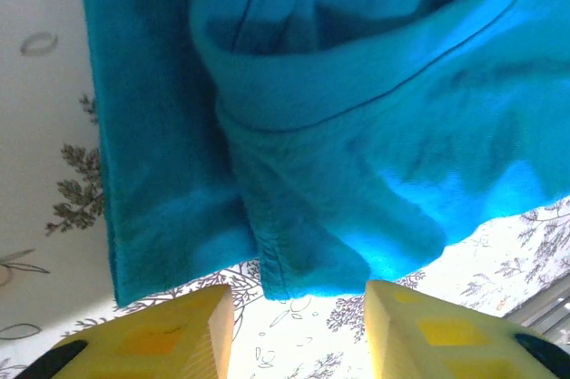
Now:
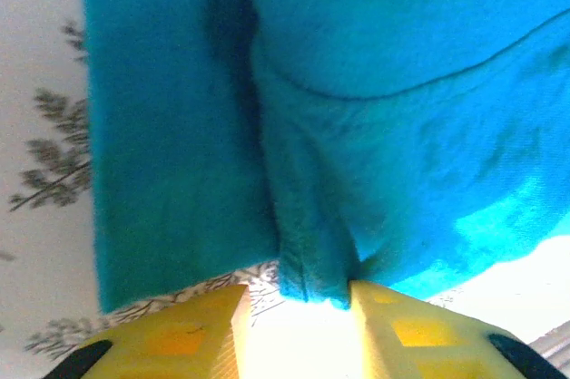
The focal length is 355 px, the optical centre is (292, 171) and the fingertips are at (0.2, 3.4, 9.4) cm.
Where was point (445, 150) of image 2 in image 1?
[372, 159]
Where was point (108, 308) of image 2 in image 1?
[122, 304]
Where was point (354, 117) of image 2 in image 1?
[291, 143]
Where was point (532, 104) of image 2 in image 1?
[442, 118]
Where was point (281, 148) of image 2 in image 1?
[246, 170]
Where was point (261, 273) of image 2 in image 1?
[243, 271]
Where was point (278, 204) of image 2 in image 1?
[250, 214]
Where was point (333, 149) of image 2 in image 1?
[282, 167]
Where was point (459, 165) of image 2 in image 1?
[388, 170]
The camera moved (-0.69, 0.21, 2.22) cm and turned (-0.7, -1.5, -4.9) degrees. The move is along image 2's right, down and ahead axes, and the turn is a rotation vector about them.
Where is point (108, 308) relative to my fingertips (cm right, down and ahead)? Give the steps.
Match in image 1: (122, 304)
Lens distortion: small
Corrected for the turn = (122, 304) rotated by (0.7, 1.5, 4.9) degrees = (124, 283)
Parallax in y = 283 - 308 = -25 px
Pixels from centre = 283 - 171 = 112 px
Depth = (focal length * move down - pixels from centre * move ahead) / parallax = (355 * 0.21 - 112 * 2.22) / (-25) = (74.55 - 248.64) / (-25) = -174.09 / (-25) = 7.0 cm
Right of the camera = (x - centre x) * depth / focal length = (108 - 292) * 7.0 / 355 = -3.6 cm
Down from the camera = (y - centre y) * depth / focal length = (308 - 171) * 7.0 / 355 = 2.7 cm
From the fingertips = (right, down, depth) - fingertips = (-3.6, 2.7, 7.0) - (0.2, 3.4, 9.4) = (-3.8, -0.7, -2.4) cm
Would closing now pinch that exact spot? maybe
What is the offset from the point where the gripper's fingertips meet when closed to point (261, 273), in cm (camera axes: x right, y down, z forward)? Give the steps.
Match in image 1: (243, 271)
Lens distortion: small, but the parallax is too slight for a reliable depth
Estimated depth ≈ 9.5 cm
Right of the camera = (x - centre x) * depth / focal length = (261 - 292) * 9.5 / 355 = -0.8 cm
Down from the camera = (y - centre y) * depth / focal length = (273 - 171) * 9.5 / 355 = 2.7 cm
From the fingertips = (right, down, depth) - fingertips = (-0.8, 2.7, 9.5) - (0.2, 3.4, 9.4) = (-1.0, -0.7, 0.1) cm
Would closing now pinch that exact spot? yes
